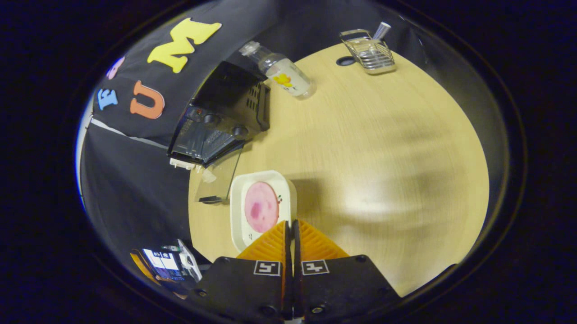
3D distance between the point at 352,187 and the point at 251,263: 16.8 cm
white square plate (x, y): 250,233
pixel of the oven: 225,116
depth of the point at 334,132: 22.9 cm
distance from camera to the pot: No pot in this image
